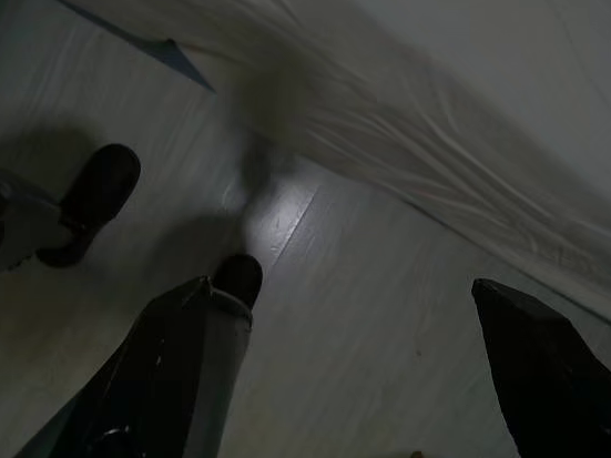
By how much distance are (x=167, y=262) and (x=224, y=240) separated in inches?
3.54

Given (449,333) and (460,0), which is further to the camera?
(449,333)

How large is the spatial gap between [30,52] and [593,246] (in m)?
0.691

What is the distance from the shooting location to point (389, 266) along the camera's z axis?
67.7 centimetres

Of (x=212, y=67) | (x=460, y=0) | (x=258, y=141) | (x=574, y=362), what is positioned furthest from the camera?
(x=258, y=141)

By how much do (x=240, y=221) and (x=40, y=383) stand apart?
0.379 meters

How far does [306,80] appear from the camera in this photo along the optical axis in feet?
0.995

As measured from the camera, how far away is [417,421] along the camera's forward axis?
708 millimetres

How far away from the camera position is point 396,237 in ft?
2.209

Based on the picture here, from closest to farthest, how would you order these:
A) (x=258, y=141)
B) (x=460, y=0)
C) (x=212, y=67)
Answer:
(x=460, y=0) → (x=212, y=67) → (x=258, y=141)

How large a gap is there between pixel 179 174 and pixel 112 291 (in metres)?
0.198

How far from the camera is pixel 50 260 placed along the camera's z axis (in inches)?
23.18

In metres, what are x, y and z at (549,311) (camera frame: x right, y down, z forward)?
(0.049, 0.016, 0.089)

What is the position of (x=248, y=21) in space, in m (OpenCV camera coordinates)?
(-0.033, -0.121, 0.262)

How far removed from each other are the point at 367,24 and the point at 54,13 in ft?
1.780

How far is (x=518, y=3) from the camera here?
232 mm

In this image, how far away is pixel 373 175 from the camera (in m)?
0.408

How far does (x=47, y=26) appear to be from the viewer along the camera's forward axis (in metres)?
0.595

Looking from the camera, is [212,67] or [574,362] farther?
[212,67]

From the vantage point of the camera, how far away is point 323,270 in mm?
672

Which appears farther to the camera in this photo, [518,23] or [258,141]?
[258,141]

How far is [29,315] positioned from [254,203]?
1.197 feet

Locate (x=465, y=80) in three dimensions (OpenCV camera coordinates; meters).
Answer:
(0.086, -0.080, 0.241)
